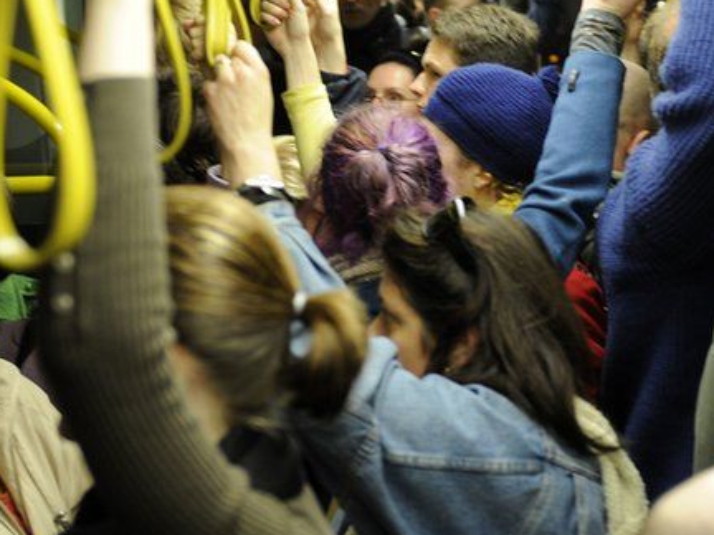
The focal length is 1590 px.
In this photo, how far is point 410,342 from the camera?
198cm

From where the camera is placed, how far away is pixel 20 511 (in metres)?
2.13

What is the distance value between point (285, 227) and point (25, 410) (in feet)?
2.09

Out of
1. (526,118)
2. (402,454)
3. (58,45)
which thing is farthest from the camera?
(526,118)

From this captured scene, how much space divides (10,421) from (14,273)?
37.4 inches

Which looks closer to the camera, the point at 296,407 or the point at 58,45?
the point at 58,45

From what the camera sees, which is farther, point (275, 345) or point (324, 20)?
point (324, 20)

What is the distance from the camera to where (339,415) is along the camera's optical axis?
64.5 inches

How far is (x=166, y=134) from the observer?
3.20 metres

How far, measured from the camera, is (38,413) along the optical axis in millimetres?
2241

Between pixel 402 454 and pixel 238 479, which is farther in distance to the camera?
pixel 402 454

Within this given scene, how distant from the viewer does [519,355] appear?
73.5 inches

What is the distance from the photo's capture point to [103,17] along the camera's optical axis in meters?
1.09

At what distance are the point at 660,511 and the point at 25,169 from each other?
3835 mm

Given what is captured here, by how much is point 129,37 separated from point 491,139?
5.66 feet

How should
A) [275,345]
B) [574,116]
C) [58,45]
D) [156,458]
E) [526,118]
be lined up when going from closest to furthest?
[58,45], [156,458], [275,345], [574,116], [526,118]

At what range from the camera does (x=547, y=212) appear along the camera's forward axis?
230 cm

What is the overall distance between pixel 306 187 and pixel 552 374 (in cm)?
85

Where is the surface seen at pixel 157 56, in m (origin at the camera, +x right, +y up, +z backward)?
(-0.47, 0.50, -3.75)

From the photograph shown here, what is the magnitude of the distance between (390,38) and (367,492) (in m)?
4.29

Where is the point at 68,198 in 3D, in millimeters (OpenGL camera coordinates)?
(-171, 41, -942)

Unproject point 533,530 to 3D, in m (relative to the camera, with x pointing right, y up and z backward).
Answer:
(0.19, -0.28, -1.73)

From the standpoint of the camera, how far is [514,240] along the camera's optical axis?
198 centimetres
